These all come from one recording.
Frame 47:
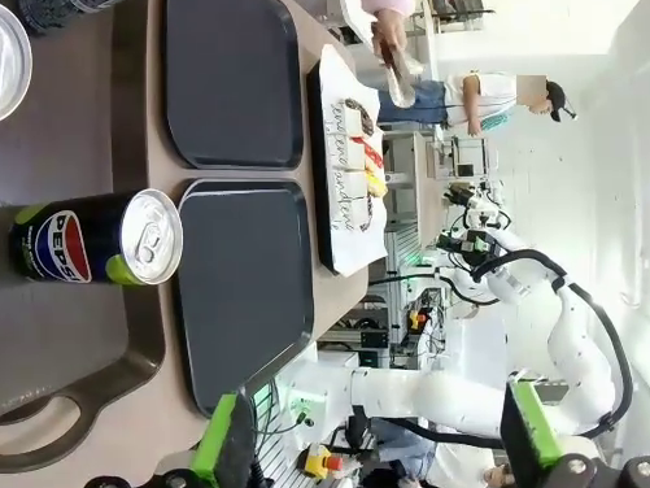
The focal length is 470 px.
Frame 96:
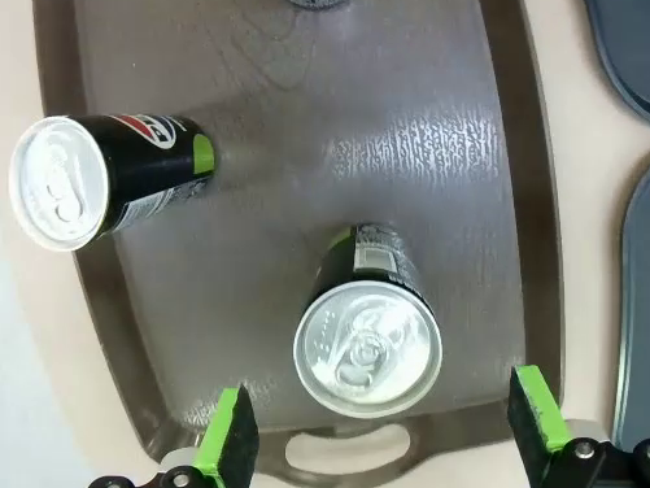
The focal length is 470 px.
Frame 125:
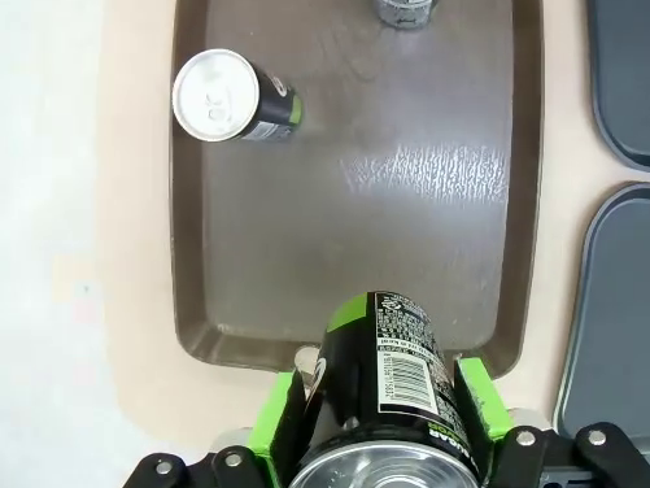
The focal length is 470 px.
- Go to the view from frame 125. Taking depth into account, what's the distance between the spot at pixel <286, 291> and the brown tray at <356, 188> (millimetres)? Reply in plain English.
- Roughly 102 mm.
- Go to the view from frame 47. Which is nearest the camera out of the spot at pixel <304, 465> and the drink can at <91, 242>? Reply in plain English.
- The drink can at <91, 242>.
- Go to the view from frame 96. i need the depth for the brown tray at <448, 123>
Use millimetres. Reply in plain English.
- It's 259 mm away.
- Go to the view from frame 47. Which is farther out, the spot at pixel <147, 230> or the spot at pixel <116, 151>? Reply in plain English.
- The spot at pixel <116, 151> is the farther one.
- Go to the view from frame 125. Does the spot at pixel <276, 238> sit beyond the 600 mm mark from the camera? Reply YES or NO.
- NO
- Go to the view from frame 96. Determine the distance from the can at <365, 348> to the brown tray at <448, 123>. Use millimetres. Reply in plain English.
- Looks like 156 mm.
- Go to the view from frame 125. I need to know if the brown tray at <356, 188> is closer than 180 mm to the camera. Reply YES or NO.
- NO
